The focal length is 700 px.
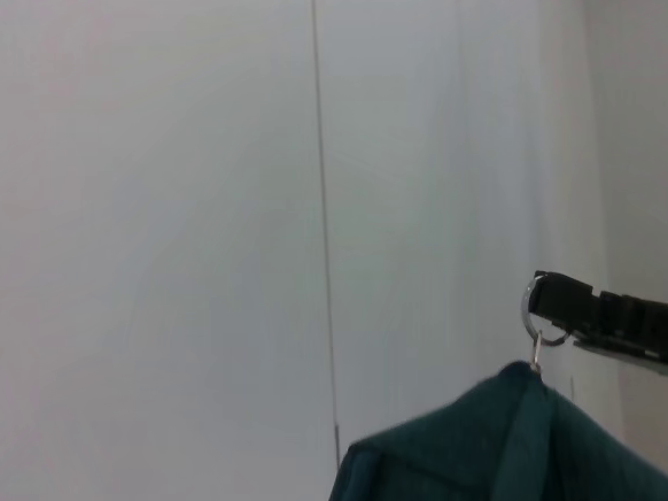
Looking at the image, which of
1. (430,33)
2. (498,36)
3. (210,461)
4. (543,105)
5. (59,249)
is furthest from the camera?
(543,105)

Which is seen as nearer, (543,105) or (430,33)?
(430,33)

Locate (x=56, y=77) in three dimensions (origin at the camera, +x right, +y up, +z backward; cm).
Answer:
(-18.0, 11.2, -45.8)

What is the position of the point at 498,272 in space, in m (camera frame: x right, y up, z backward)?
(0.245, -0.033, -1.044)

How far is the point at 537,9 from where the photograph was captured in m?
1.33

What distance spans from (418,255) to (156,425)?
1.421ft

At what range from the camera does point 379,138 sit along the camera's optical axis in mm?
796

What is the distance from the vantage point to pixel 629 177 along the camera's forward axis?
1.61 meters

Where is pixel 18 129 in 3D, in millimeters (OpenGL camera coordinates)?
(-193, 74, -431)

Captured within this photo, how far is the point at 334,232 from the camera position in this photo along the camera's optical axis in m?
0.70

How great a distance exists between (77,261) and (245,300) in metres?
0.16

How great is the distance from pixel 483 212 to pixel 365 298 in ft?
1.16

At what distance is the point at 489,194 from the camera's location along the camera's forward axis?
104.4cm

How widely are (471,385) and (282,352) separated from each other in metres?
0.40

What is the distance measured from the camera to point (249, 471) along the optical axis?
0.57 metres

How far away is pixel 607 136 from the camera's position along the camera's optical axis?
1641mm

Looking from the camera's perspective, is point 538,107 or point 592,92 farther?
point 592,92

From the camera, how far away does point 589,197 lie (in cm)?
151.6

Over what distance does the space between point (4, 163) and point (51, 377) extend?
0.13 metres

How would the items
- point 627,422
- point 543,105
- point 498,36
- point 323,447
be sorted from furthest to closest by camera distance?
point 627,422, point 543,105, point 498,36, point 323,447

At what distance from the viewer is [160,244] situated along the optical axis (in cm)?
51.4

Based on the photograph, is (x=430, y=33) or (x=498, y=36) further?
(x=498, y=36)

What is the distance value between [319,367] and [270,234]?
0.451 ft
